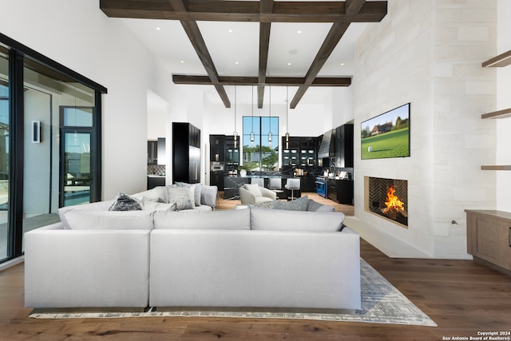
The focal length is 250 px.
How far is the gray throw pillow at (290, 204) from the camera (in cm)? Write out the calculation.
Endpoints: (271, 208), (308, 202)
Real size ~ 37.2 cm
Size in pixels = sqrt((308 - 271)**2 + (208 - 202)**2) = 37 px
Depth = focal length * real size / size in pixels = 250 * 37.2 / 37 = 251.4 cm
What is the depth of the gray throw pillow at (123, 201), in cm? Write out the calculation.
Endpoints: (108, 208), (142, 208)
Real size ~ 34.5 cm
Size in pixels = 142 - 108 = 34 px
Depth = focal length * real size / size in pixels = 250 * 34.5 / 34 = 253.7 cm
